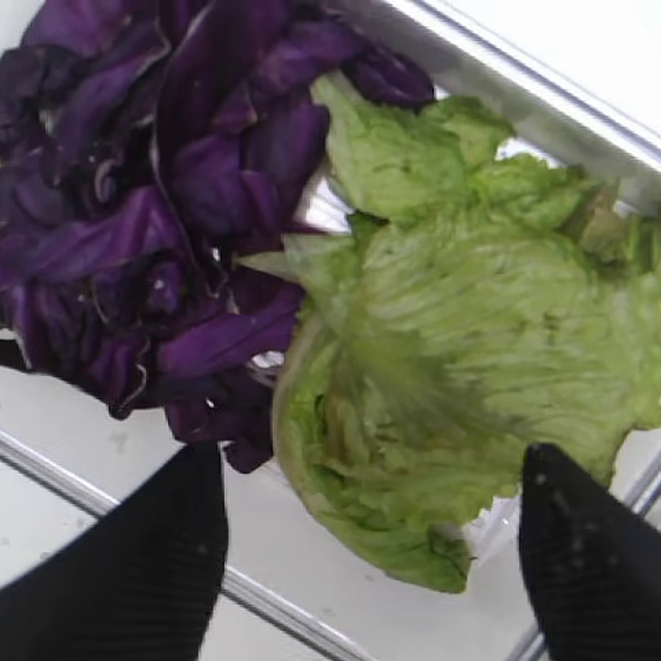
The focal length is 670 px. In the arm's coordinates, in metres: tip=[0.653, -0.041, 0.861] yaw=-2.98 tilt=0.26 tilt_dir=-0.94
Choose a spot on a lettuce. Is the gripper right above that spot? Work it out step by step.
Lettuce: pixel (481, 358)
Spot straight below the gripper: (392, 423)
Error right in the picture ≈ 0.020 m
Error up in the picture ≈ 0.016 m
Picture right, in the arm's axes = (cos(yaw), sin(yaw)) = (cos(-2.98), sin(-2.98)) = (-0.987, -0.161)
Picture up, in the arm's axes = (-sin(yaw), cos(yaw)) = (0.161, -0.987)
Move = error right × picture right + error up × picture up = 0.020 × (-0.987, -0.161) + 0.016 × (0.161, -0.987) = (-0.017, -0.019) m
Goal = tip + move = (0.653, -0.041) + (-0.017, -0.019) = (0.636, -0.060) m
Distance to move = √((-0.017)² + (-0.019)²) = 0.025 m
Lined up (within 0.02 m)? 0.025 ≥ 0.02, so no
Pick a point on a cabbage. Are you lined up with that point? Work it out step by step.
Cabbage: pixel (123, 207)
Spot straight below the gripper: (392, 423)
Error right in the picture ≈ -0.071 m
Error up in the picture ≈ 0.050 m
Picture right, in the arm's axes = (cos(yaw), sin(yaw)) = (cos(-2.98), sin(-2.98)) = (-0.987, -0.161)
Picture up, in the arm's axes = (-sin(yaw), cos(yaw)) = (0.161, -0.987)
Move = error right × picture right + error up × picture up = -0.071 × (-0.987, -0.161) + 0.050 × (0.161, -0.987) = (0.078, -0.038) m
Goal = tip + move = (0.653, -0.041) + (0.078, -0.038) = (0.731, -0.079) m
Distance to move = √(0.078² + (-0.038)²) = 0.087 m
Lined up (within 0.02 m)? 0.087 ≥ 0.02, so no
